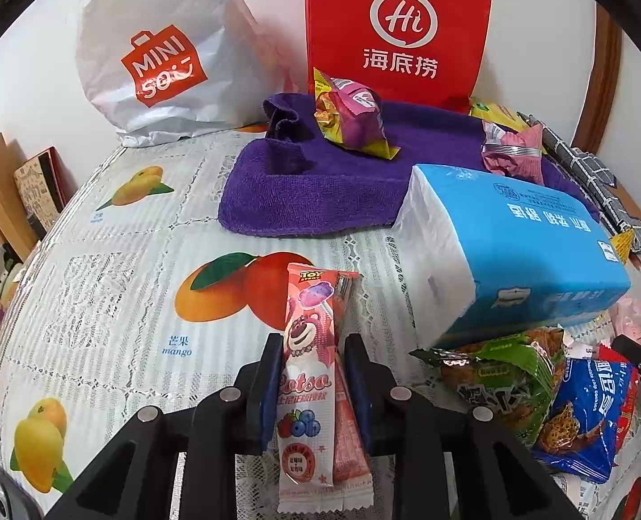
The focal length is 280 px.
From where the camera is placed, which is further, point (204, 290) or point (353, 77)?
point (353, 77)

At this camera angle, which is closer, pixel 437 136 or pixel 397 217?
pixel 397 217

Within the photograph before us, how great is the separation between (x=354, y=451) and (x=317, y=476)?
15mm

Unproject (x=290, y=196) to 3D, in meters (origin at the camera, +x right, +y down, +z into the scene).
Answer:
(-0.017, -0.037, 0.154)

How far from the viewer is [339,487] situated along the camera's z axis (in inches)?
2.66

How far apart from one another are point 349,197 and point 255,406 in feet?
0.400

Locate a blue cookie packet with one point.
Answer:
(588,414)

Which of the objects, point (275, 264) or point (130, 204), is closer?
point (275, 264)

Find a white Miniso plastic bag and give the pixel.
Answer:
[163, 52]

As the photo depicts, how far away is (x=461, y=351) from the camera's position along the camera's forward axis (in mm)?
99

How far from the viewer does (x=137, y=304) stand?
5.27 inches

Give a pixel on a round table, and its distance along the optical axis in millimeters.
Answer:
[96,276], 145 millimeters

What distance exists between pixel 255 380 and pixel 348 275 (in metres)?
0.075

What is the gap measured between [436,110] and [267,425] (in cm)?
36.9

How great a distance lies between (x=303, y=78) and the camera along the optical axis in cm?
36.7

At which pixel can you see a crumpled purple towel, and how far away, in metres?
(301, 186), 0.151 metres

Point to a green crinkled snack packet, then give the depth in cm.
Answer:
[503,374], 7.8 cm

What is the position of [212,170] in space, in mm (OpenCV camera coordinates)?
(-98, -83, 229)

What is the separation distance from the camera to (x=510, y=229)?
0.322ft

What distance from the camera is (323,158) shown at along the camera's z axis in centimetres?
23.6

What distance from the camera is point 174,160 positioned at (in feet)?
0.814

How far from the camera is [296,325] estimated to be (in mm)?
109
